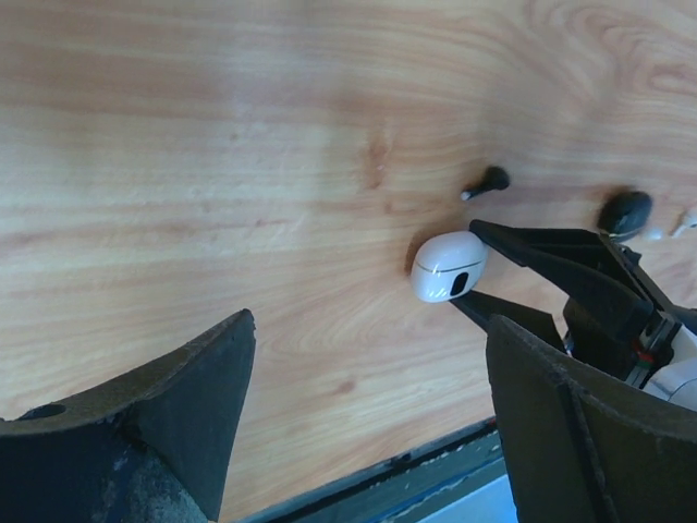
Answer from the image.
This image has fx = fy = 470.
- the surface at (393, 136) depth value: 24.3 cm.
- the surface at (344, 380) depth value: 33.3 cm.
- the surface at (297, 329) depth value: 28.2 cm.
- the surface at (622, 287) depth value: 22.4 cm.
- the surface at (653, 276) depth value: 55.1 cm.
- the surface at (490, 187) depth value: 29.4 cm.
